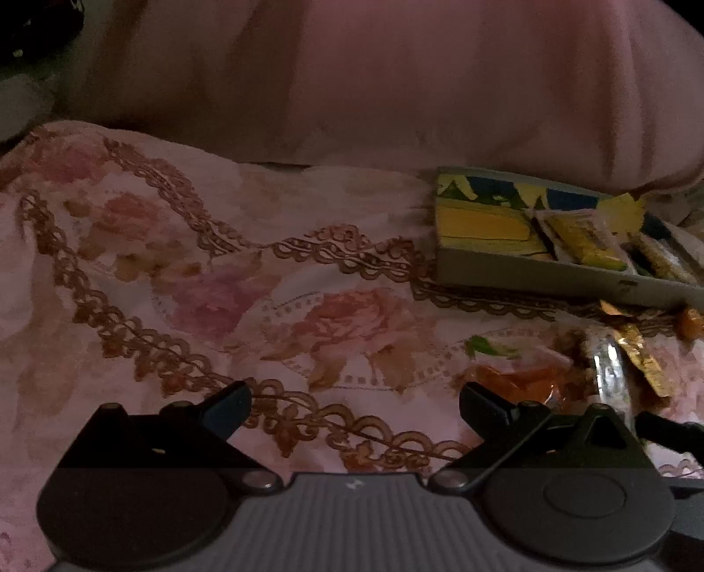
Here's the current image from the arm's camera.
Question: Is it more than 14 inches from the camera to the surface at x=347, y=291? (yes/no)
Answer: No

Question: Is it more than 8 inches from the camera to the surface at x=577, y=76? (yes/no)
Answer: Yes

Question: Is it more than 3 inches from the camera to the surface at x=244, y=540? (yes/no)
Answer: No

